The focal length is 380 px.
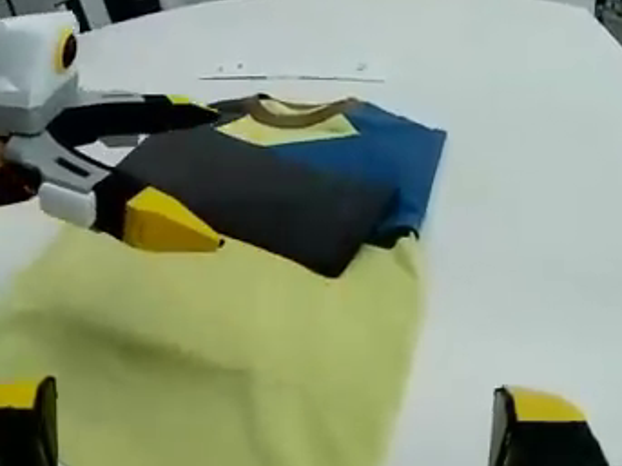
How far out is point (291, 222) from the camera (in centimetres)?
30.1

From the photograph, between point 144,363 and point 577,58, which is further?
point 577,58

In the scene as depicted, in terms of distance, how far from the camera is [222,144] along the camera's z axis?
0.396 metres

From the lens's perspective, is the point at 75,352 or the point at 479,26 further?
the point at 479,26

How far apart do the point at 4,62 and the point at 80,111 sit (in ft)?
0.250

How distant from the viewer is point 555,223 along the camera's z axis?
26.2 cm

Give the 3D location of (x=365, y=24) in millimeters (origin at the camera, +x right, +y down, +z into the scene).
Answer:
(112, -388, 638)

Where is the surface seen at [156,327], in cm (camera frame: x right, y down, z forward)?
(-10.7, 6.8, 24.9)

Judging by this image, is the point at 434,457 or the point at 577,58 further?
the point at 577,58

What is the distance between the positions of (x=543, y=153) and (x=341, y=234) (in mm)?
225

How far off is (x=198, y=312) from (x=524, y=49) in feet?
1.963

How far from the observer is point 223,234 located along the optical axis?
304mm

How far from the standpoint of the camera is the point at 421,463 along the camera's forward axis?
17.0 centimetres

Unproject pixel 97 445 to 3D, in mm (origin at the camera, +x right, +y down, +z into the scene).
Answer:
(-130, 139, 188)

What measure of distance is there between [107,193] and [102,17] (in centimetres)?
336.3

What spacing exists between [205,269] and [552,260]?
10.27 inches

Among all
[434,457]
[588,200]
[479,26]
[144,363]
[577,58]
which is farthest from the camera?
[479,26]

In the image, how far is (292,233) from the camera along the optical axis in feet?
0.960

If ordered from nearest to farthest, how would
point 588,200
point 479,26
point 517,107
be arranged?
point 588,200 → point 517,107 → point 479,26

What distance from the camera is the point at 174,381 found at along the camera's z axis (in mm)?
219

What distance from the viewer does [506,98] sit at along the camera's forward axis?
0.396 metres

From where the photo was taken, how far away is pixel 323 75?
0.491m

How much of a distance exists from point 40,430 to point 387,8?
855 millimetres
